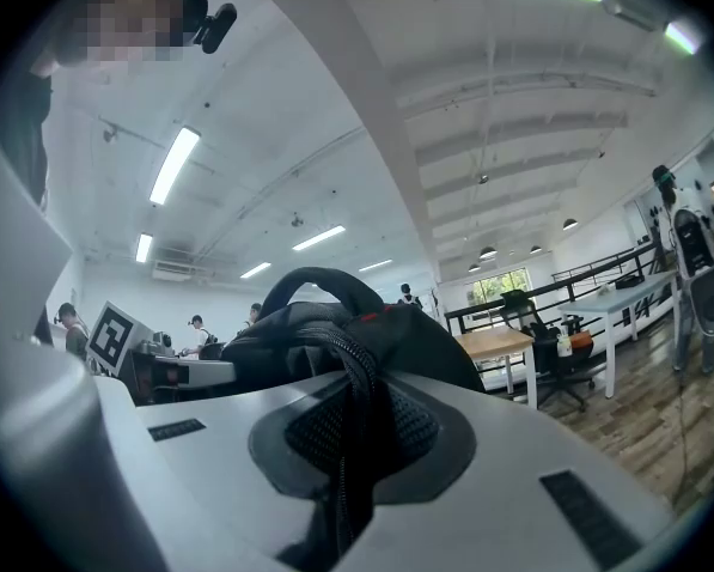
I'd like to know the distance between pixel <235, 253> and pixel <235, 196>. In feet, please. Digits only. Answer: 8.6
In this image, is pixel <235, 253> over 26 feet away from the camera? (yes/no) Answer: No.
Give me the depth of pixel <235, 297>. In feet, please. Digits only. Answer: 16.9
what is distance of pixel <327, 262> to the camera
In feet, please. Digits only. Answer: 23.6
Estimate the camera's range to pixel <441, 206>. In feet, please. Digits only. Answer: 14.9
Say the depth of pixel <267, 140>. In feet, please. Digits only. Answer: 6.0
